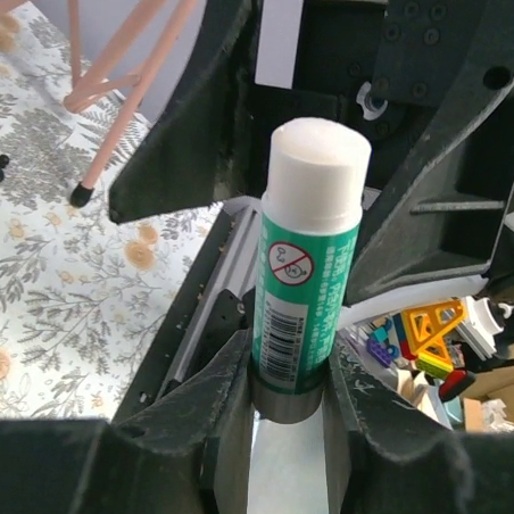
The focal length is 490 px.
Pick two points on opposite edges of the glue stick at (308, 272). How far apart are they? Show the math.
Actual span ≈ 1.8 cm
Edges: (258, 264), (346, 278)
Apparent span = √((346 − 258)² + (278 − 264)²) = 89 px
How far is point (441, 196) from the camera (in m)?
0.16
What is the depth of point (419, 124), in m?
0.19
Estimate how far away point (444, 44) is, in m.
0.17
